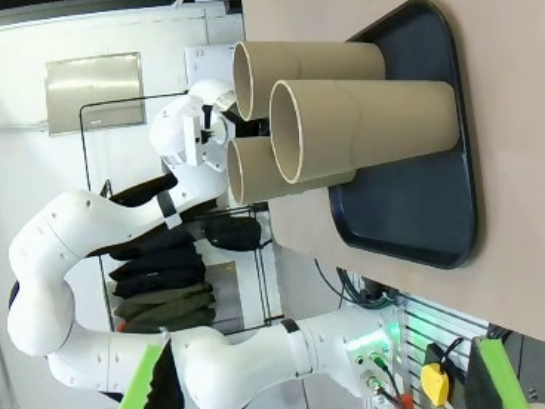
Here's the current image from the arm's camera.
If I'm looking through this camera, how far away is the spot at pixel (6, 116) in meters? A rough figure will do.
3.9

depth of the spot at pixel (292, 73)
Use meters. A rough figure will do.
0.5

What distance is the tray at (418, 191) from the camera at in meters? A rough figure will do.
0.6

ok so the spot at pixel (116, 313) and the spot at pixel (366, 82), which one is further away from the camera in this shot
spot at pixel (116, 313)

Ranking the spot at pixel (12, 387) and the spot at pixel (375, 187) by distance from the camera, which comes out farther?
spot at pixel (12, 387)

Judging from the image, how far is the spot at pixel (375, 187) from the tray at (418, 191) in meters? A rough figure will do.
0.1

how far is it the spot at pixel (292, 73) to the spot at pixel (12, 387)
Use meters. A rough figure will do.
4.4

